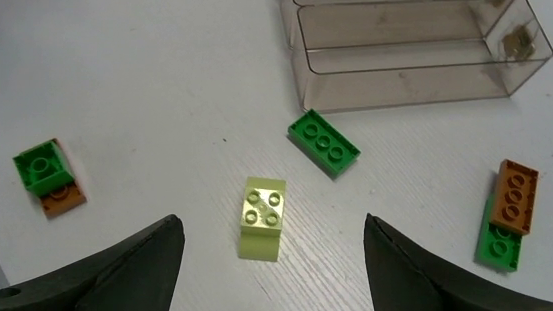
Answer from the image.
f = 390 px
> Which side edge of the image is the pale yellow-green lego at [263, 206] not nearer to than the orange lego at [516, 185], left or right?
right
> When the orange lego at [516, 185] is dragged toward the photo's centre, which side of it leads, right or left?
left
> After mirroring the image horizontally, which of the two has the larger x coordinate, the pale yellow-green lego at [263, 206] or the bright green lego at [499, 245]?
the pale yellow-green lego
